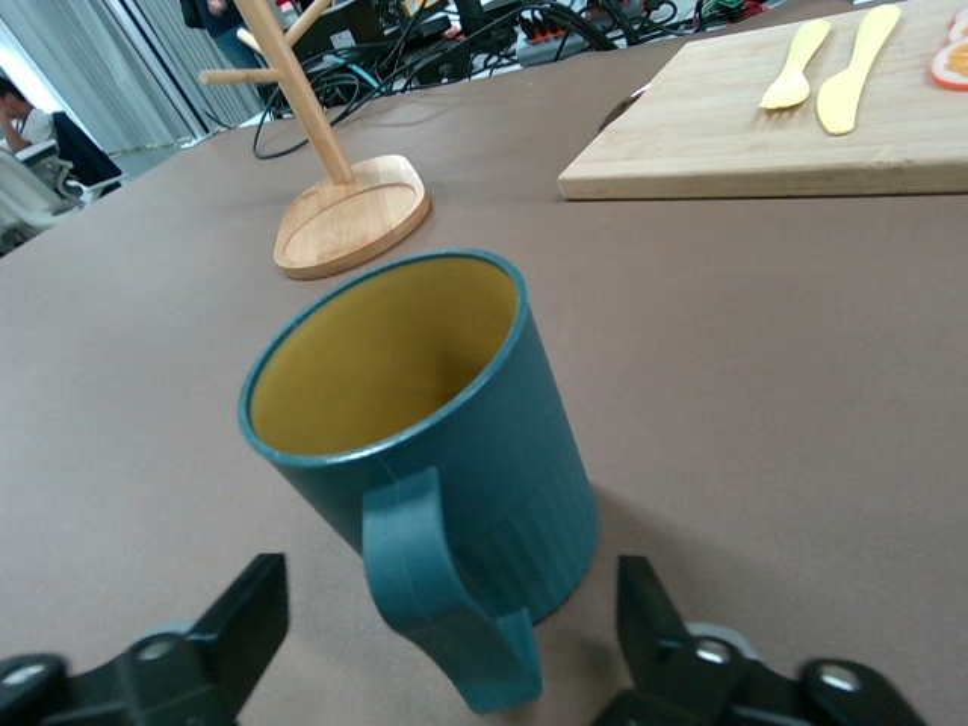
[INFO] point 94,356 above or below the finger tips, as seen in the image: above
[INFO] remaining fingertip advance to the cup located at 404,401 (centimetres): 4.7
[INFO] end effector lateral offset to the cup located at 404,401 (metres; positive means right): -0.019
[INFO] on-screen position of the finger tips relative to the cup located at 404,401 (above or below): below
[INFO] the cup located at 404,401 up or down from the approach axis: up
